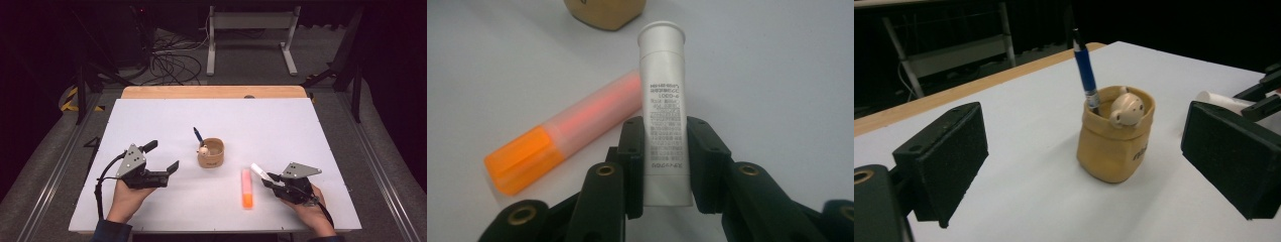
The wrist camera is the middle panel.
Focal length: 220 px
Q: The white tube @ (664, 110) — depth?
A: ~8.3cm
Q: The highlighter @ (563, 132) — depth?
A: ~12.7cm
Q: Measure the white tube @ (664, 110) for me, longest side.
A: ~7.5cm
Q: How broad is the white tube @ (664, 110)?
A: ~1.6cm
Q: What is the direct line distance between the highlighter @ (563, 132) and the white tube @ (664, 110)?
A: ~7.1cm
